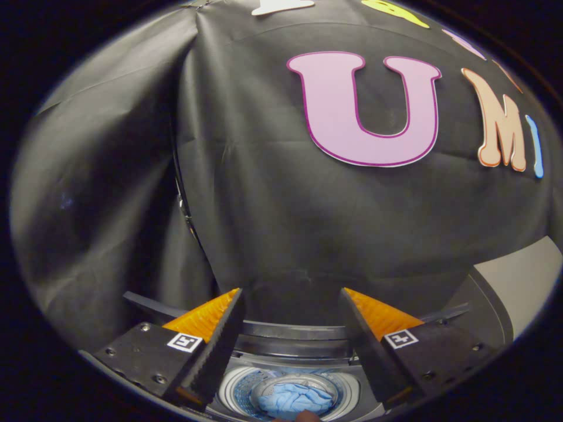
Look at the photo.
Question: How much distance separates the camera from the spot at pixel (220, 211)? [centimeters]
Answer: It's 39.3 centimeters away.

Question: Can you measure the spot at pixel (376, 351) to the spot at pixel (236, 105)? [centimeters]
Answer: ~39.5 centimeters

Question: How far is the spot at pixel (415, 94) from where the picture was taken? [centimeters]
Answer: 20.9 centimeters.

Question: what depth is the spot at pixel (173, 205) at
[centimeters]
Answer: It's about 41.0 centimeters away.

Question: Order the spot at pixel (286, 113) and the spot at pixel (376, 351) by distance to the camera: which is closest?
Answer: The closer one is the spot at pixel (376, 351).

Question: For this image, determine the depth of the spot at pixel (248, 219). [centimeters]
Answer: 39.3 centimeters from the camera.

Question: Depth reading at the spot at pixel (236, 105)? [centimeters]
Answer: 29.0 centimeters from the camera.

